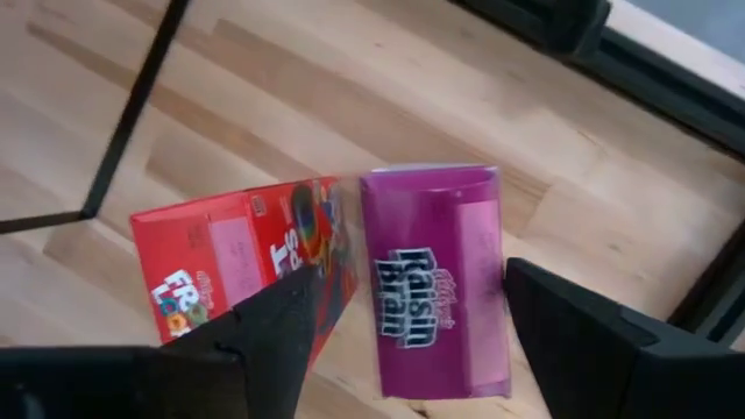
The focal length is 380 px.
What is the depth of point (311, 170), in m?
0.238
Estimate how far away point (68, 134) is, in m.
0.255
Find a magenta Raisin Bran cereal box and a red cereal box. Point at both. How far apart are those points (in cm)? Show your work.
Magenta Raisin Bran cereal box: at (431, 205), depth ≈ 10.6 cm
Red cereal box: at (221, 243), depth ≈ 12.0 cm
Offset in the image plane ≈ 6.6 cm
Depth offset = 12.0 - 10.6 = 1.4 cm
Straight-line distance = sqrt(offset in the image plane^2 + depth offset^2) = sqrt(6.6^2 + 1.4^2) = 6.7 cm
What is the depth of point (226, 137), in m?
0.242
